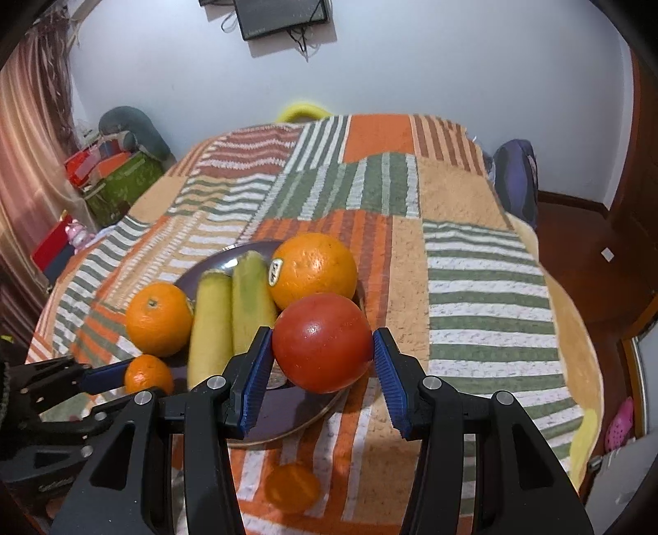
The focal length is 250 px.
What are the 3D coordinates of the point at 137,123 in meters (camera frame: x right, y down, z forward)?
(-1.067, -0.869, 0.995)

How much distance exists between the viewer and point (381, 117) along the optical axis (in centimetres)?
40.9

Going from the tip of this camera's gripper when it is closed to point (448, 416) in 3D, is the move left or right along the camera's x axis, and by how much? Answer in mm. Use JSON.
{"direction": "right", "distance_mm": 35}

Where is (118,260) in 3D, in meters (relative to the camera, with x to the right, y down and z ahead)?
(-0.326, -0.020, 0.312)

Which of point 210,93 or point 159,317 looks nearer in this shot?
point 159,317

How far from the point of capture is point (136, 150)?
3.667 ft

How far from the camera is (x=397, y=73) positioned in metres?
0.835

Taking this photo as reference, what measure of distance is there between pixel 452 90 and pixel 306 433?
4.293ft

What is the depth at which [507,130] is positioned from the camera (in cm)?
87.2

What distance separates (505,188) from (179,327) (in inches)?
49.36

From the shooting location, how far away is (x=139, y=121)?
0.995 metres

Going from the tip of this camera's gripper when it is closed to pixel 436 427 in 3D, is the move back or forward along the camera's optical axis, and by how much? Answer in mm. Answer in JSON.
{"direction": "back", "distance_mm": 74}

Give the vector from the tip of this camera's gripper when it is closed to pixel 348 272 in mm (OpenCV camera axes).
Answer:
(18, -37, 45)

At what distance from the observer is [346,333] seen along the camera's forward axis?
10.4 centimetres

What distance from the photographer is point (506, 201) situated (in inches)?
35.19

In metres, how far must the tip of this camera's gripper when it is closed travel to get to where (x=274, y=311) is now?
0.060

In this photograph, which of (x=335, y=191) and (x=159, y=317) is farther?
(x=335, y=191)

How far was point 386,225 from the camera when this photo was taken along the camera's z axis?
26.3 centimetres

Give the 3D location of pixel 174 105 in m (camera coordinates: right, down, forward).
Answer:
(-0.840, -0.956, 1.034)

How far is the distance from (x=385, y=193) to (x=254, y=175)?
224mm

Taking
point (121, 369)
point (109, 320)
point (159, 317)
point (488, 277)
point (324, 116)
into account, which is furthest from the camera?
point (324, 116)

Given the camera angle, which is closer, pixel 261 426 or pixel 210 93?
pixel 261 426

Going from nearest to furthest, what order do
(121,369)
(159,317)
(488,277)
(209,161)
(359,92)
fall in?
(121,369)
(159,317)
(488,277)
(209,161)
(359,92)

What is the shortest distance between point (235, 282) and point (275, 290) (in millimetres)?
41

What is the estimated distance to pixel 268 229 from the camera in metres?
0.297

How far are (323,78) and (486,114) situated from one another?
31.38 inches

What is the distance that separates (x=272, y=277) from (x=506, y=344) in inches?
7.22
